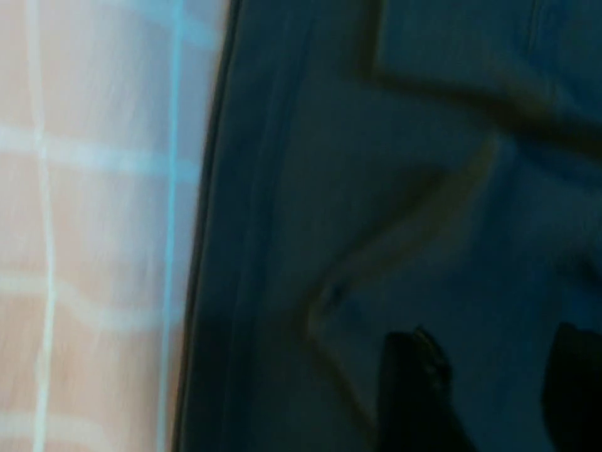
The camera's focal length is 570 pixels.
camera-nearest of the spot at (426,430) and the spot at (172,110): the spot at (426,430)
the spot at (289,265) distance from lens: 0.188 meters
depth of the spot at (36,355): 0.166 meters
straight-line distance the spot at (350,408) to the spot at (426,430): 0.105 meters
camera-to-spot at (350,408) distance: 0.186 meters
